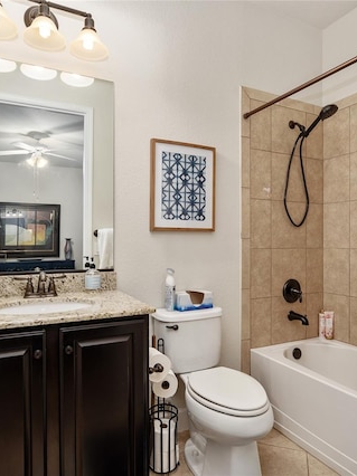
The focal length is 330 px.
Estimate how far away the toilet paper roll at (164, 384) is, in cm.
170.8
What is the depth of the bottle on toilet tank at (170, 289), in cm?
196.8
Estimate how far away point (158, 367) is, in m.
1.679
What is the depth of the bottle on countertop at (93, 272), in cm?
181.5
